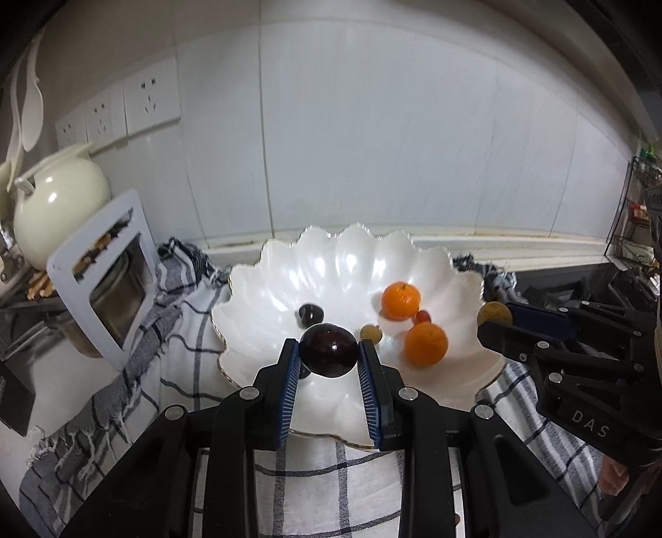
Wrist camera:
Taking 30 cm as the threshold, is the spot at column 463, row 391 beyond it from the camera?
no
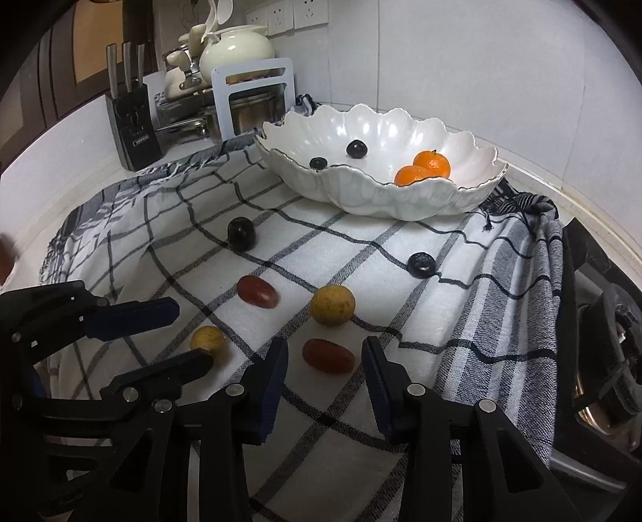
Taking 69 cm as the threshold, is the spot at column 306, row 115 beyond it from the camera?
no
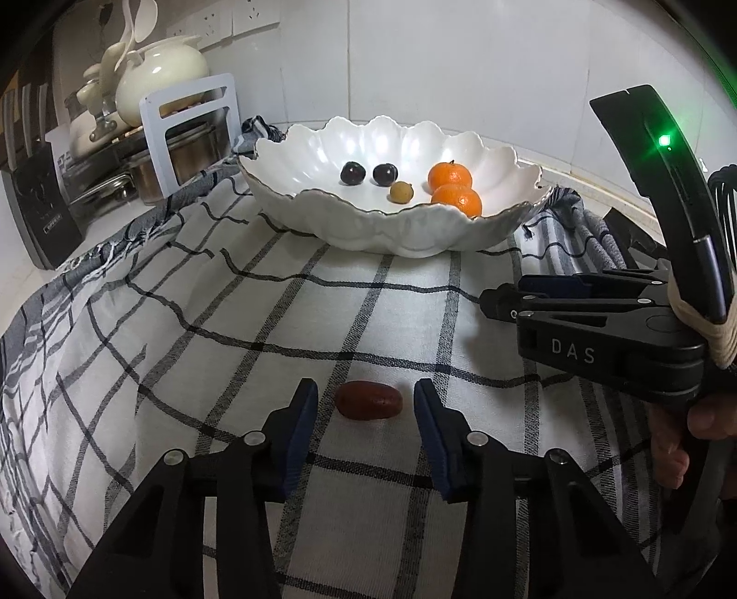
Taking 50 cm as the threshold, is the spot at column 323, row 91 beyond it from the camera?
no
